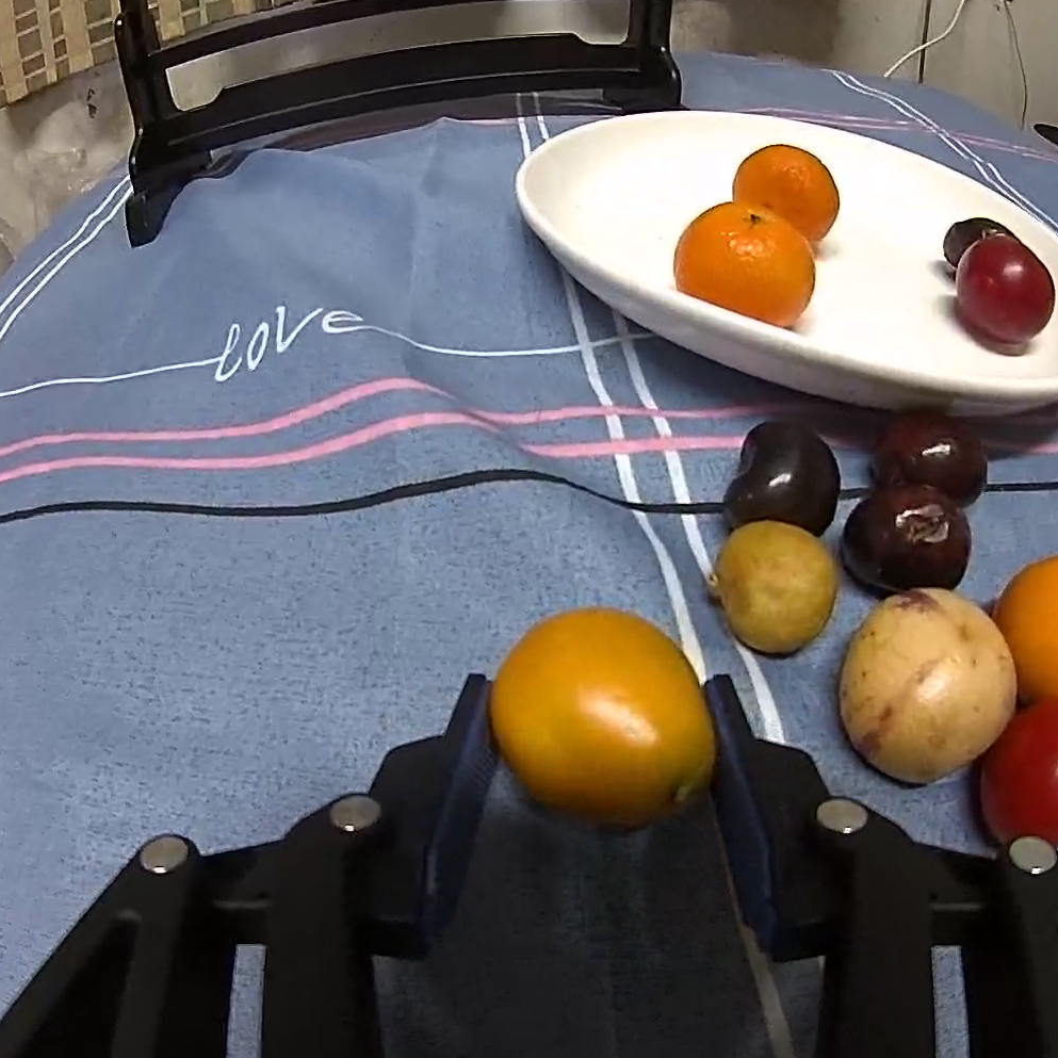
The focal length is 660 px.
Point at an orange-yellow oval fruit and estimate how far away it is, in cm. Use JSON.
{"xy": [602, 715], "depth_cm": 9.9}
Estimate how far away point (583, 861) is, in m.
0.111
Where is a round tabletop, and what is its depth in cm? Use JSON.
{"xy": [191, 530], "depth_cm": 15.5}
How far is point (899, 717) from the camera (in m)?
0.111
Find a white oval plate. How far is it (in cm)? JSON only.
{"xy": [629, 198], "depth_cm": 26.8}
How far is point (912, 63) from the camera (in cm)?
86.6
